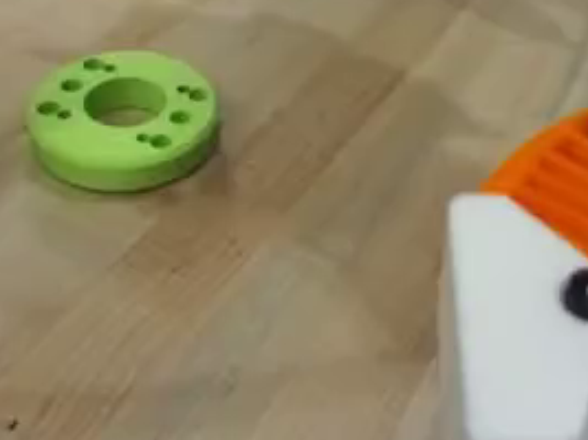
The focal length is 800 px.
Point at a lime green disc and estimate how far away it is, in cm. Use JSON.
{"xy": [122, 111], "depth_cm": 41.0}
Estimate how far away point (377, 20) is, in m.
0.527
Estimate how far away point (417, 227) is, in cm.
38.6
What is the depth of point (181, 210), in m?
0.369
